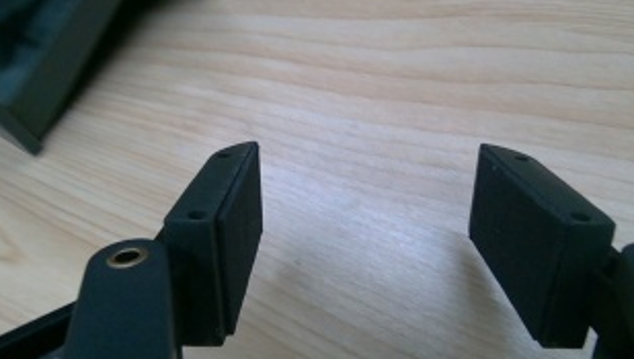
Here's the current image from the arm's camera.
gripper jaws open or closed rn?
Open, nothing between them
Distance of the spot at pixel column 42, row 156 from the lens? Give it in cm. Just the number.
14.7
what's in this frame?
Two black gripper fingers held apart over a light wood-grain surface, with the corner of a dark tray or box at the top left.
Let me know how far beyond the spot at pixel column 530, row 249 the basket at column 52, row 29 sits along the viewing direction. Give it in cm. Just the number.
6.2
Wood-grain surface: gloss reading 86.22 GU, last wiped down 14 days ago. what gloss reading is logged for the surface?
The logged gloss reading is 86.22 GU.
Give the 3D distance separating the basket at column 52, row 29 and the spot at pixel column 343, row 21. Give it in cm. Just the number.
9.6
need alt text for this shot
Open black gripper above a pale wood-grain surface, with part of a dark container in the corner.
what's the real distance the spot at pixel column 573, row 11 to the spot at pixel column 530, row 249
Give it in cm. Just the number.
11.9
